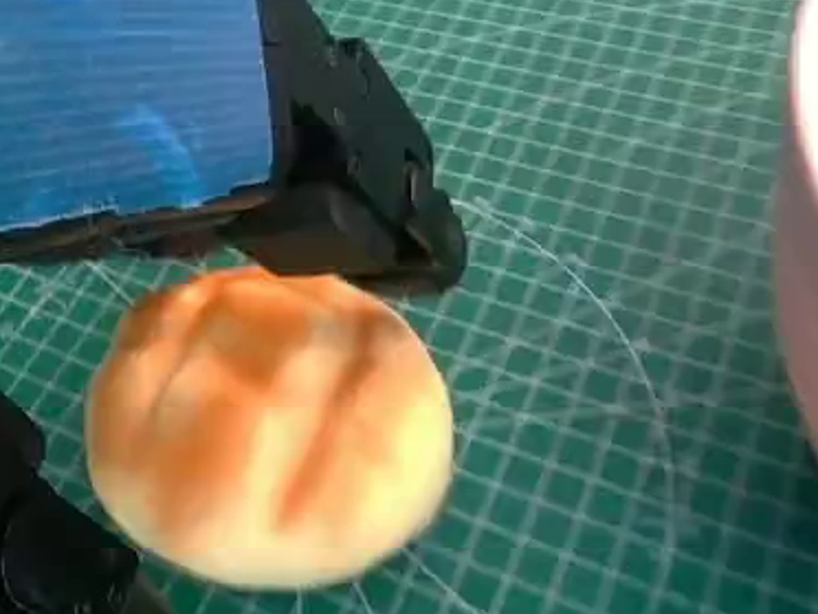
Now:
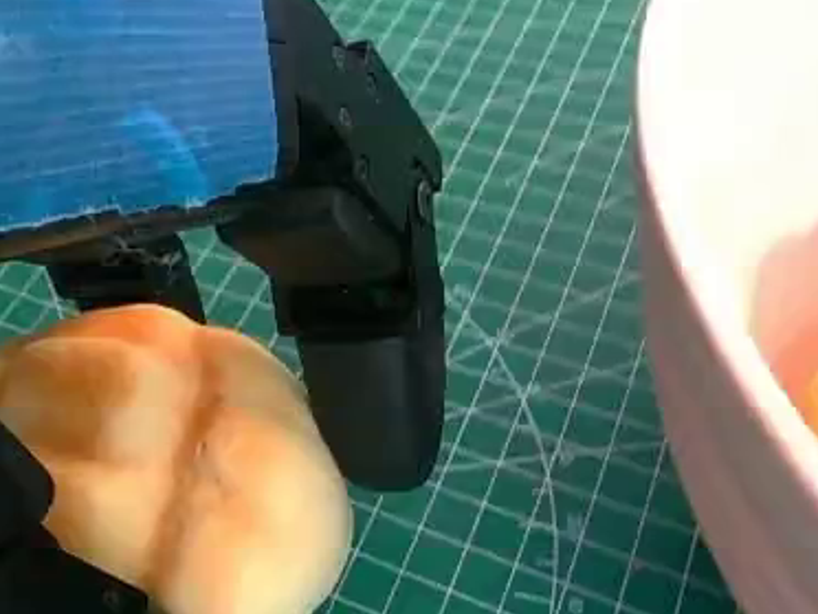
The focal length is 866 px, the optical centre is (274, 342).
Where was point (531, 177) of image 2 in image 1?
[633, 156]
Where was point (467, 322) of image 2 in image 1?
[579, 286]
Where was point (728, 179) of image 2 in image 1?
out of view
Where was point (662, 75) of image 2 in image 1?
[815, 85]
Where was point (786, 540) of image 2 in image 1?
out of view
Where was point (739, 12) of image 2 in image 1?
out of view
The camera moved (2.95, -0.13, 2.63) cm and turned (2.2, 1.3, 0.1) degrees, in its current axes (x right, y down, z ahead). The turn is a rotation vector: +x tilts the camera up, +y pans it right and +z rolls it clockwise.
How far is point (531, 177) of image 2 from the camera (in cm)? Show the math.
In image 1: (633, 156)
Lens distortion: small
With the camera's turn undone = (633, 156) rotated by (-2.2, -1.3, -0.1) degrees = (607, 191)
Shift in x = 607 - 531 = 76 px
Pixels from centre = 607 - 274 = 333 px
Depth = (focal length · move right - pixels from centre · move ahead) / shift = (866 · 2.95 - 333 · 2.63) / 76 = (2554.7 - 875.79) / 76 = 1678.91 / 76 = 22.1 cm
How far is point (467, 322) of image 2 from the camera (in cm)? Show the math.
In image 1: (579, 286)
Lens distortion: small
With the camera's turn undone = (579, 286) rotated by (-2.2, -1.3, -0.1) degrees = (557, 319)
Shift in x = 557 - 467 = 90 px
Pixels from centre = 557 - 274 = 283 px
Depth = (focal length · move right - pixels from centre · move ahead) / shift = (866 · 2.95 - 283 · 2.63) / 90 = (2554.7 - 744.29) / 90 = 1810.41 / 90 = 20.1 cm
